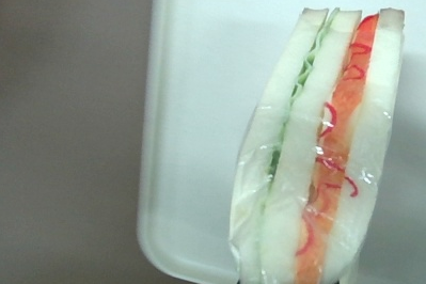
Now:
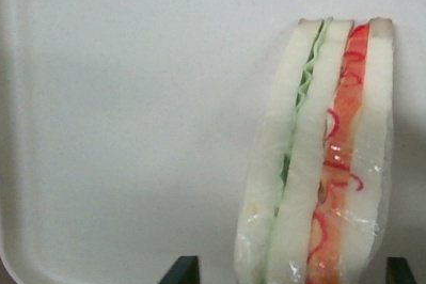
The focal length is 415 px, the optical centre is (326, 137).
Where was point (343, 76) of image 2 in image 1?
moved
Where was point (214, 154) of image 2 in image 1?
hidden
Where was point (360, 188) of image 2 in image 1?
moved
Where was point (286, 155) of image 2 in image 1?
moved
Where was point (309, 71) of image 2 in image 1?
moved
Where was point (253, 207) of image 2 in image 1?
moved
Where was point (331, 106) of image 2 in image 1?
moved
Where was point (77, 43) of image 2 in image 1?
[225, 78]
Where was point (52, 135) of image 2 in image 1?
[194, 146]
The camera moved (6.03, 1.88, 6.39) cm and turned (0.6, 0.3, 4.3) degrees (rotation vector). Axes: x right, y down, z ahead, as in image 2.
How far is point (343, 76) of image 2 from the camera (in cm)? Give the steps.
Same point in image 1: it moved, so can't triangulate
Depth ≈ 17.1 cm
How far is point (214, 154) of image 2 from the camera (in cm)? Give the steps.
Same point in image 1: hidden, so can't triangulate
Depth ≈ 22.7 cm
